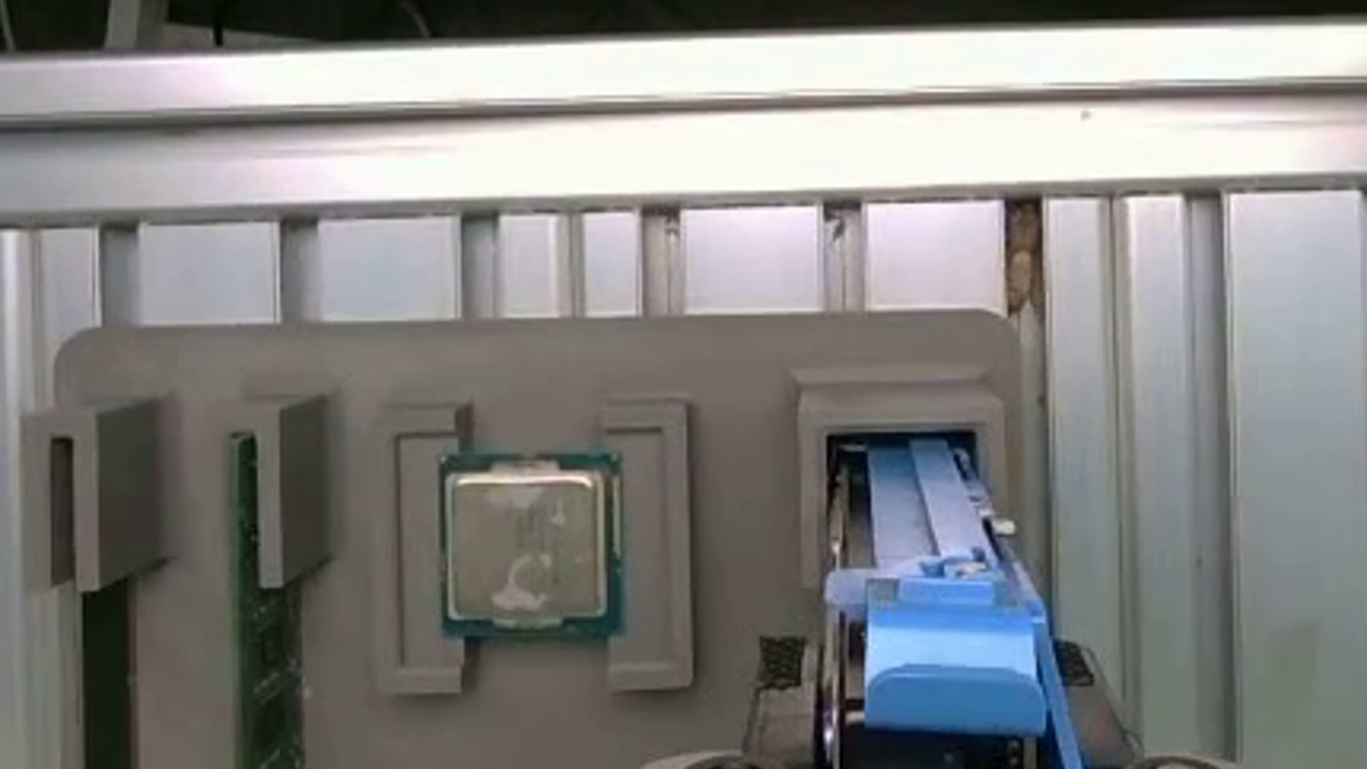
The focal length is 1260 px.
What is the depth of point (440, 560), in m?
0.256
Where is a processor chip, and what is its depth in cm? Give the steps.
Pixel: (529, 525)
Opposite edges: (530, 459), (530, 637)
Size in the image = 637 - 459 = 178 px
Real size ≈ 3.7 cm
Depth = focal length · real size / size in the image = 1260 · 3.7 / 178 = 26.2 cm
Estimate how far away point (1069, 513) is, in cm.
27.9
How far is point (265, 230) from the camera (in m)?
0.275
